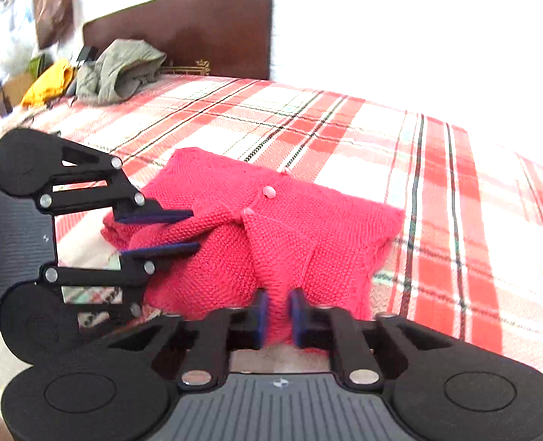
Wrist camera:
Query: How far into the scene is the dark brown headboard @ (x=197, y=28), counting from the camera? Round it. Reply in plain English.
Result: I'd say 25 in.
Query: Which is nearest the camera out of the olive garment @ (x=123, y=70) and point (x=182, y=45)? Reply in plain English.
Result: That's the olive garment @ (x=123, y=70).
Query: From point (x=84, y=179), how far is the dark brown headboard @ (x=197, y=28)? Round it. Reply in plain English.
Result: Straight line: 27 in.
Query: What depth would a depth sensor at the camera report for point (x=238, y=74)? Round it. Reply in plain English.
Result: About 26 in.
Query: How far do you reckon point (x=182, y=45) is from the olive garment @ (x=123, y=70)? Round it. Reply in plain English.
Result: Around 8 in, point to point.
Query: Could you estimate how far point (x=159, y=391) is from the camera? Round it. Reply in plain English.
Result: Close to 2 in.
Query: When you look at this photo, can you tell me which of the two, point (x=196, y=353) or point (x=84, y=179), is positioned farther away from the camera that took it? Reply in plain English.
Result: The more distant is point (x=84, y=179).
